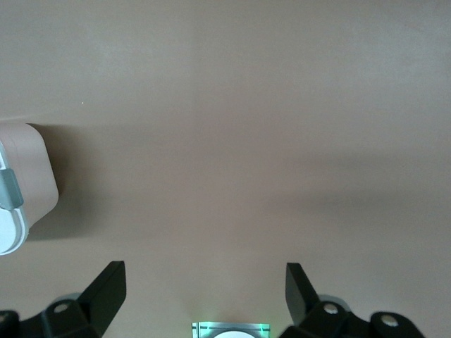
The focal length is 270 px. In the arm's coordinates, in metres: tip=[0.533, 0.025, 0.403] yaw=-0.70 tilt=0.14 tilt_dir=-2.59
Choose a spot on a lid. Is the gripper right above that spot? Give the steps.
Lid: pixel (13, 220)
Spot straight below the gripper: (228, 151)
Error right in the picture ≈ -0.349 m
Error up in the picture ≈ -0.084 m
Picture right, in the arm's axes = (cos(yaw), sin(yaw)) = (cos(-0.70), sin(-0.70)) = (0.765, -0.644)
Picture up, in the arm's axes = (-sin(yaw), cos(yaw)) = (0.644, 0.765)
Move = error right · picture right + error up · picture up = -0.349 · (0.765, -0.644) + (-0.084) · (0.644, 0.765) = (-0.321, 0.160) m
Target = tip + move = (0.533, 0.025) + (-0.321, 0.160) = (0.212, 0.185) m
Length of the move = √((-0.321)² + 0.160²) = 0.359 m
Lined up (within 0.02 m)? 0.359 ≥ 0.02, so no
